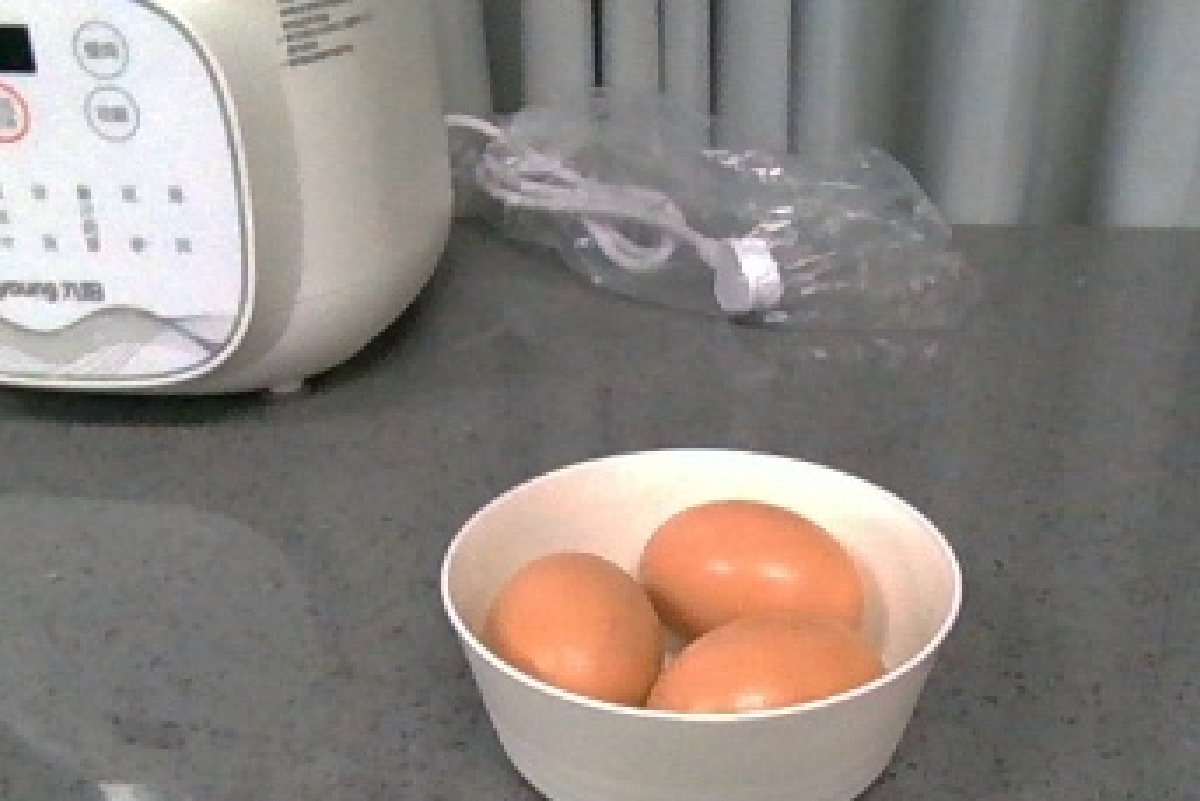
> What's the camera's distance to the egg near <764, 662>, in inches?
11.6 inches.
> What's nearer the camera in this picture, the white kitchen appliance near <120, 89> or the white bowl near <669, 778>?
The white bowl.
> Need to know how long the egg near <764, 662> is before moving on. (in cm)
4.7 centimetres.
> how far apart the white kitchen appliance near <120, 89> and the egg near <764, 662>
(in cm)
28.5 centimetres.
